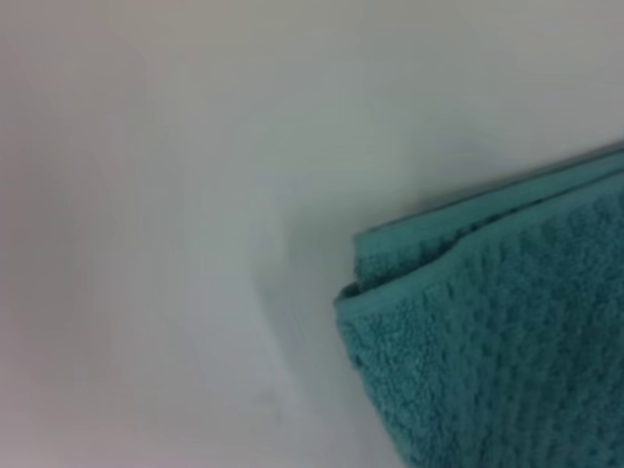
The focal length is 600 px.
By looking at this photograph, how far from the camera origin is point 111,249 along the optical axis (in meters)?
0.22

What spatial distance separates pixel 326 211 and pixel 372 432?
0.265 feet

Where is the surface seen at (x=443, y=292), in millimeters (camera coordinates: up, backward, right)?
(-17, -196, 43)

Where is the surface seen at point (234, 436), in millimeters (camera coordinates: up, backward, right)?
(-73, -224, -29)

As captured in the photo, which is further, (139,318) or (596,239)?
(139,318)

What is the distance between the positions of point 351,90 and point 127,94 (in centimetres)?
8.0

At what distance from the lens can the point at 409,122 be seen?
0.19 meters

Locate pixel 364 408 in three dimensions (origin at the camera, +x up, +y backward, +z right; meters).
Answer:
(-0.059, -0.213, 0.019)

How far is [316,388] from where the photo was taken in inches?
8.45

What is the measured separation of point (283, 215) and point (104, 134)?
72 mm

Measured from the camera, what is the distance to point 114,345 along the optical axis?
0.23m

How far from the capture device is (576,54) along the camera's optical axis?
0.596 feet

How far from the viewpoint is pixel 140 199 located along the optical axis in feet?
0.71

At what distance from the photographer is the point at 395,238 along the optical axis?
195 millimetres

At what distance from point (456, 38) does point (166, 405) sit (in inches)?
6.53

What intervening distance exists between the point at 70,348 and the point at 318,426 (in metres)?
0.10

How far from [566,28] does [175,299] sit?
0.16 metres

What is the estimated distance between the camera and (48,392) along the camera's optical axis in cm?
23.8

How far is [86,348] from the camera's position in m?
0.23

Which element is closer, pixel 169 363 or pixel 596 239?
pixel 596 239
